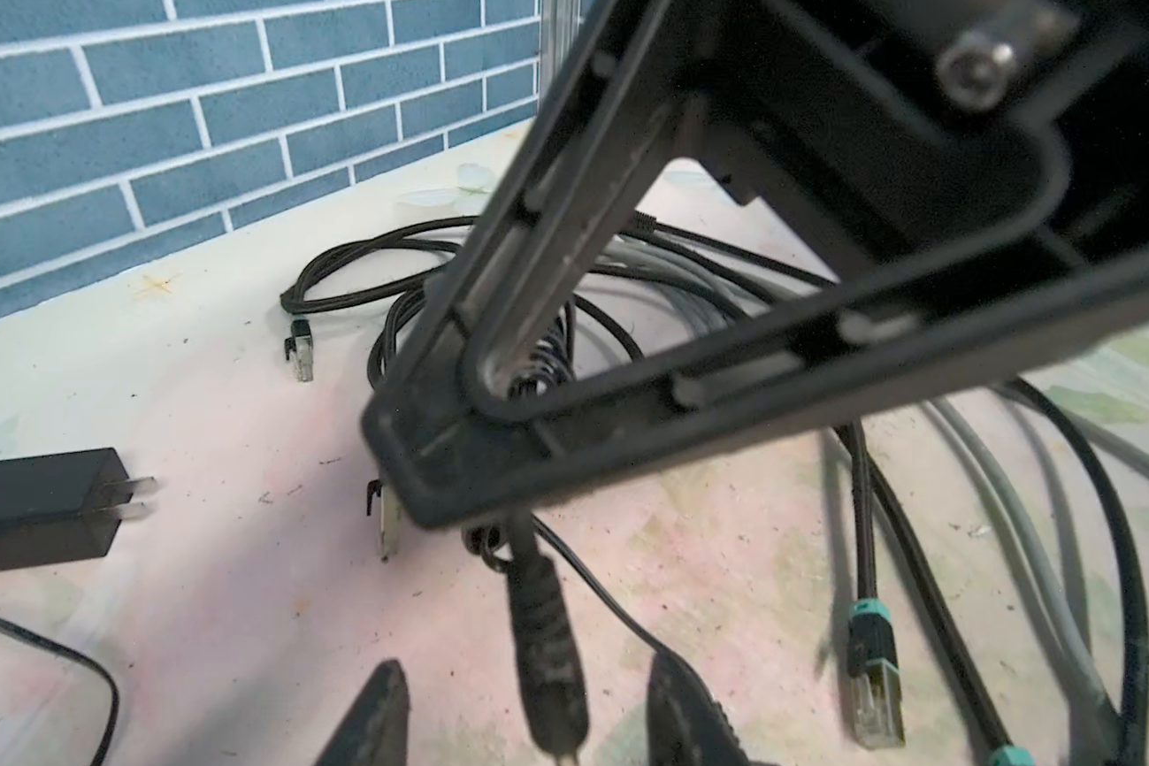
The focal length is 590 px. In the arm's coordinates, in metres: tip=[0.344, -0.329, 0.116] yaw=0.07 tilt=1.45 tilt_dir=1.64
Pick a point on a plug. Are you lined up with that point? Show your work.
Plug: at (877, 688)
Spot straight below the gripper: (515, 682)
Gap right in the image ≈ 0.116 m
Gap up in the image ≈ 0.047 m
Image right, in the arm's axes = (cos(yaw), sin(yaw)) = (cos(0.07), sin(0.07)) = (0.998, 0.070)
Image up, in the arm's axes = (-sin(yaw), cos(yaw)) = (-0.070, 0.998)
Move = gap right × image right + gap up × image up = 0.116 × (0.998, 0.070) + 0.047 × (-0.070, 0.998) = (0.112, 0.055) m
Goal = tip + move = (0.344, -0.329) + (0.112, 0.055) = (0.456, -0.274) m
Length of the move = √(0.112² + 0.055²) = 0.125 m
Lined up (within 0.02 m)? 0.125 ≥ 0.02, so no
